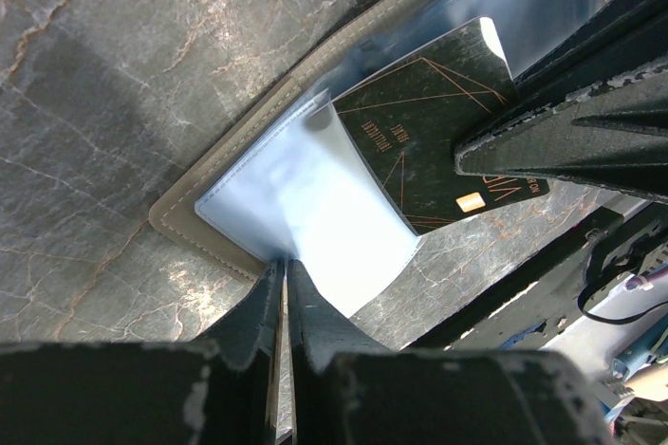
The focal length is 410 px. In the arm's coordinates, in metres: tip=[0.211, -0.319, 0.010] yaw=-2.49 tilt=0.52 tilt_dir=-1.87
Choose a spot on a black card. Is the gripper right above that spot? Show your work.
Black card: at (415, 107)
Going straight down, the gripper lands at: (277, 260)
Error right in the picture ≈ 0.036 m
Error up in the picture ≈ 0.059 m
Picture right, in the arm's axes = (cos(yaw), sin(yaw)) = (cos(-2.49), sin(-2.49)) = (-0.795, -0.606)
Picture up, in the arm's axes = (-sin(yaw), cos(yaw)) = (0.606, -0.795)
Move = error right × picture right + error up × picture up = 0.036 × (-0.795, -0.606) + 0.059 × (0.606, -0.795) = (0.007, -0.069) m
New position = tip + move = (0.211, -0.319) + (0.007, -0.069) = (0.218, -0.388) m
Length of the move = √(0.007² + (-0.069)²) = 0.069 m
Lined up (within 0.02 m)? 0.069 ≥ 0.02, so no
